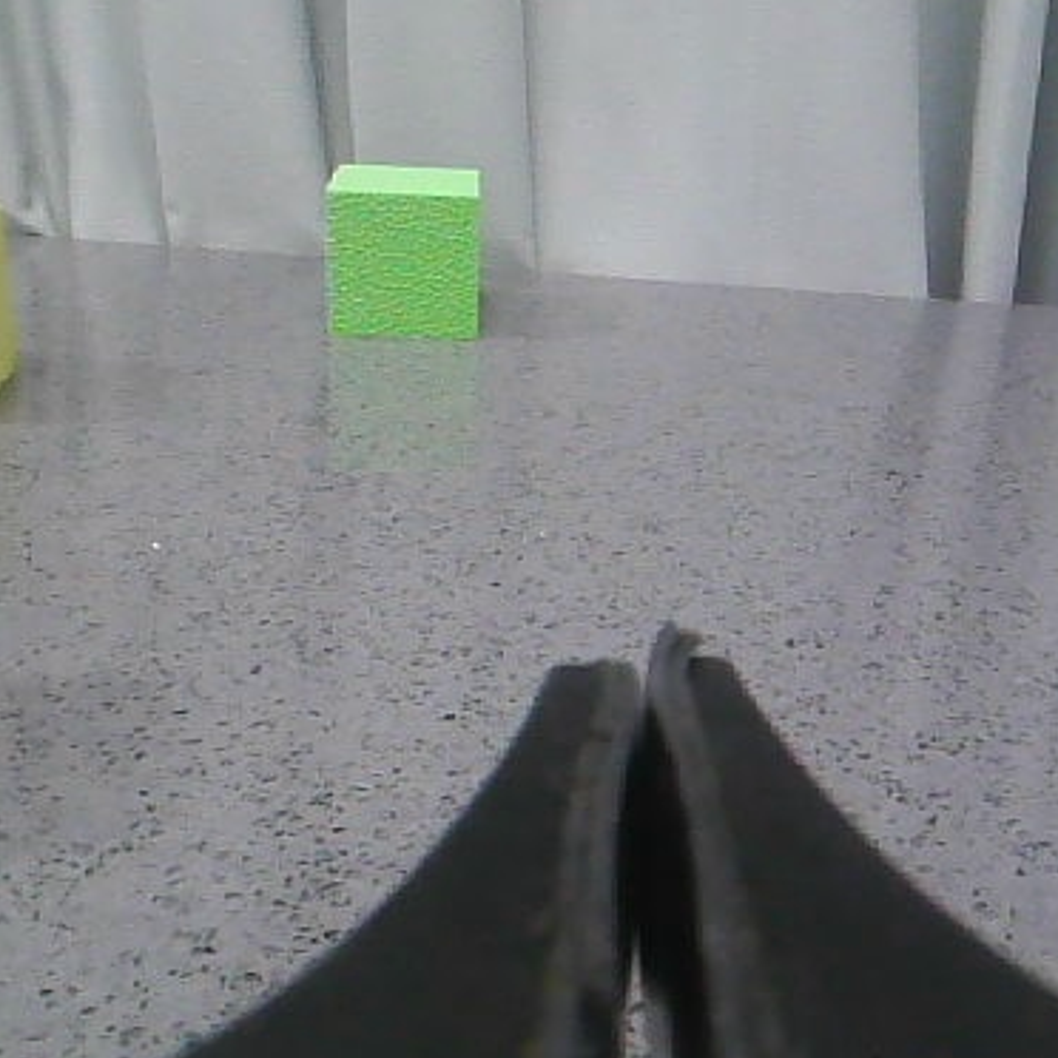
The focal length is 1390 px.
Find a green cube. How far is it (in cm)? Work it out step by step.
Pixel: (402, 243)
Opposite edges: (403, 169), (403, 334)
Size in pixels = 334 − 169 = 165 px
Physical size ≈ 6.8 cm
Depth = focal length × physical size / size in pixels = 1390 × 6.8 / 165 = 57.3 cm
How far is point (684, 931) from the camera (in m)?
0.087
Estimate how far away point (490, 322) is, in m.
0.605
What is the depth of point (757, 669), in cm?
33.4
